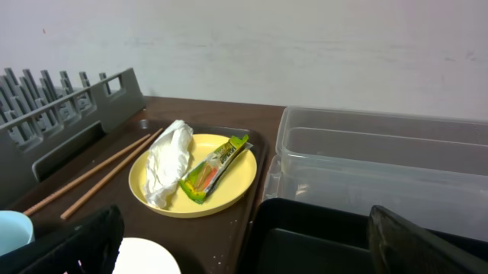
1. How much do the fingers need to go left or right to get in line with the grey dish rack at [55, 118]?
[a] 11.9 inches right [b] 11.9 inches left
b
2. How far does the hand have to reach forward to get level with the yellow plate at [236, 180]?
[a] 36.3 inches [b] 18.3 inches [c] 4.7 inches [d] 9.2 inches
d
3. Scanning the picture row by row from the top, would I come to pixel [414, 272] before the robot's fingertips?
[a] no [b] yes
a
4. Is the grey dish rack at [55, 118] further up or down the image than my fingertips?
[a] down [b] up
b
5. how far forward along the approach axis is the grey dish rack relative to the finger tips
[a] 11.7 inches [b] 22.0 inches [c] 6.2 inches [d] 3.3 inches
a
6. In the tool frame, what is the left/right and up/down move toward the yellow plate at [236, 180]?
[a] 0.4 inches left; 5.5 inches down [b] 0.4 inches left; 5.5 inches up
a
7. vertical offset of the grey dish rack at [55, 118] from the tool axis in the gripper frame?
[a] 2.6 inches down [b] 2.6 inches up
a
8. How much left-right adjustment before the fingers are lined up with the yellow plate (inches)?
0.4 inches left
